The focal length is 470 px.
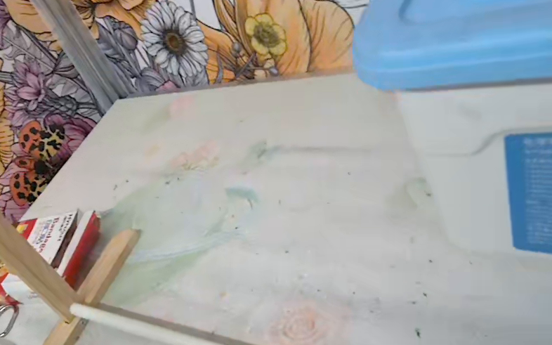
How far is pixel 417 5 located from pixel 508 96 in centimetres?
6.6

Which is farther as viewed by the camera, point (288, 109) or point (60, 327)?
point (288, 109)

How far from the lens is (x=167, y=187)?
588 millimetres

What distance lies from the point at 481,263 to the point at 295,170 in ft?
0.68

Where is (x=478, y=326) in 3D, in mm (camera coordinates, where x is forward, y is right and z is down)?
(340, 134, 100)

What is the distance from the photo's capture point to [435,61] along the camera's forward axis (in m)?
0.25

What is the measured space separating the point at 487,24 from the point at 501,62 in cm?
2.0

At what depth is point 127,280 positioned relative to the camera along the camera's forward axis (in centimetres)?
49.3

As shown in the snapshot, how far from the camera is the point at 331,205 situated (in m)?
0.47

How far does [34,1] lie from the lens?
75.3cm

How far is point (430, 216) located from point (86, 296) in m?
0.35

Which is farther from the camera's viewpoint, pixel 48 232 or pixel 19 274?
pixel 48 232

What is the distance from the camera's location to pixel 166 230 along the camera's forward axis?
0.53 m

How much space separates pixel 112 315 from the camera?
1.428ft

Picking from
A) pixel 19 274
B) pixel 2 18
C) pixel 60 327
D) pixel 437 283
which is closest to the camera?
pixel 437 283

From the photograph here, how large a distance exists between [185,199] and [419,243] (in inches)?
10.74

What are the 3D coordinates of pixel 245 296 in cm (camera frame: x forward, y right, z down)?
(42.2, -3.0, 10.7)

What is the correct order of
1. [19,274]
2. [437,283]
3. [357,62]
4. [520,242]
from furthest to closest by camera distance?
[19,274]
[437,283]
[520,242]
[357,62]

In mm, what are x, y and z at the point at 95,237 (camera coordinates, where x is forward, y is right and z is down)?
(551, -225, 75)

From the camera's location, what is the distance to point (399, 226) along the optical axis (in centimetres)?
42.1

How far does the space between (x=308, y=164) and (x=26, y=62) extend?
52.0 centimetres

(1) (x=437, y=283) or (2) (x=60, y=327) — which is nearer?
(1) (x=437, y=283)

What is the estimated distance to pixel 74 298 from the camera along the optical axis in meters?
0.46
